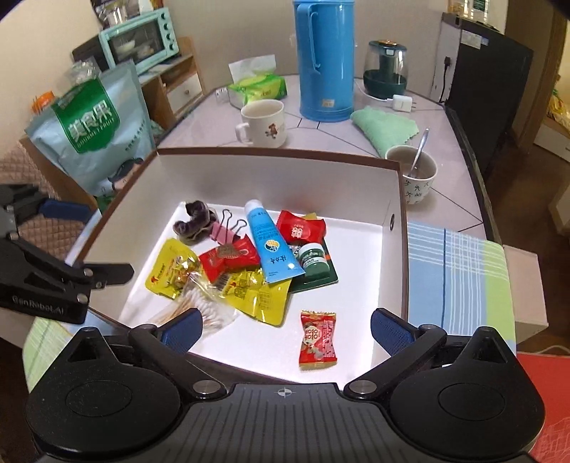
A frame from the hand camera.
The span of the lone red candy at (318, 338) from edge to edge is 3.3 cm.
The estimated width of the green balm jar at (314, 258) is 3.0 cm.
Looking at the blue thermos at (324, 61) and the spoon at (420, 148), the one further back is the blue thermos.
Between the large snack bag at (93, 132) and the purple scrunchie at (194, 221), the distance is 21.6 cm.
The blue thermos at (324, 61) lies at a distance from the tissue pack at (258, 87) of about 21.7 cm.
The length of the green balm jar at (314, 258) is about 4.5 cm.
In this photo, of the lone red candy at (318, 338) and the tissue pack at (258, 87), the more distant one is the tissue pack.
